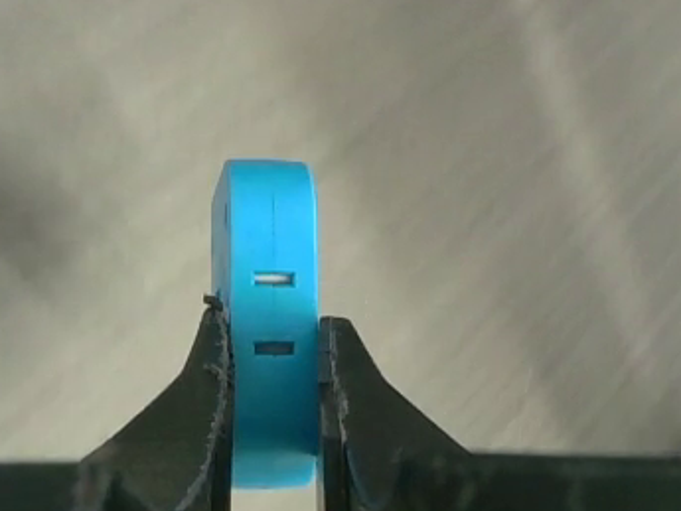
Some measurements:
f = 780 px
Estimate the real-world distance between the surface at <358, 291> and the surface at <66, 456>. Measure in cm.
12.5

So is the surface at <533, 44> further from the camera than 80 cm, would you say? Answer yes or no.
no

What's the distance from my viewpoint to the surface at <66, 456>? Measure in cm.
24.6

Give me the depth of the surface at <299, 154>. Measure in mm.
284

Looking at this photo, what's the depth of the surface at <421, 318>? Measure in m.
0.332

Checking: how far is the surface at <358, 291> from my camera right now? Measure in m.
0.309

